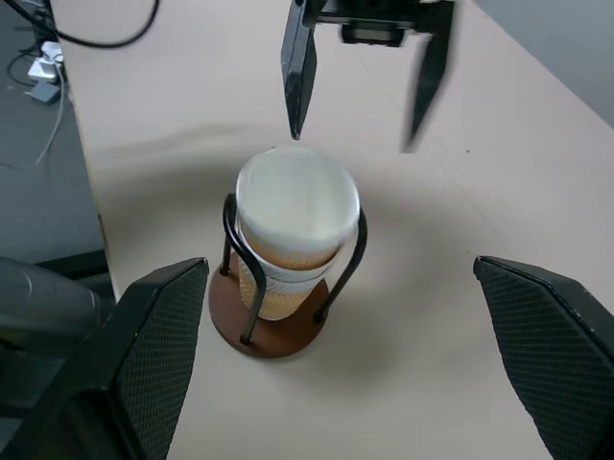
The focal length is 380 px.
3D distance between the spot at (256,231) and the holder at (268,326)	14 cm.
farther object (the spot at (274,219) | the holder at (268,326))	The holder at (268,326).
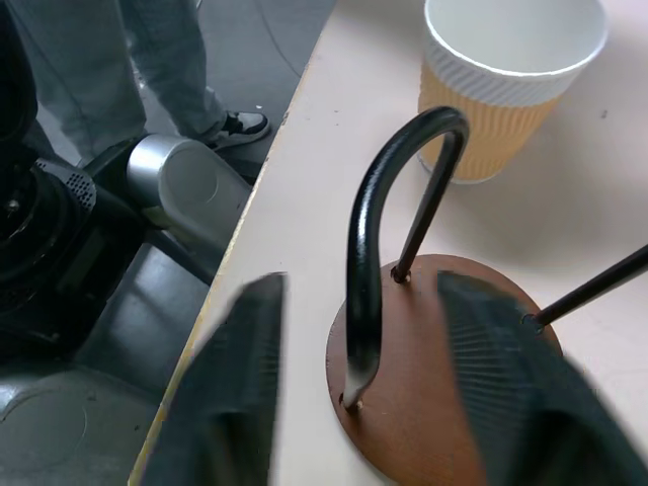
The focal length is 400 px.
3D distance between the spot at (520,133) and the shoe at (234,124)	110 cm.
farther object (the shoe at (234,124) | the spot at (60,262))	The shoe at (234,124).
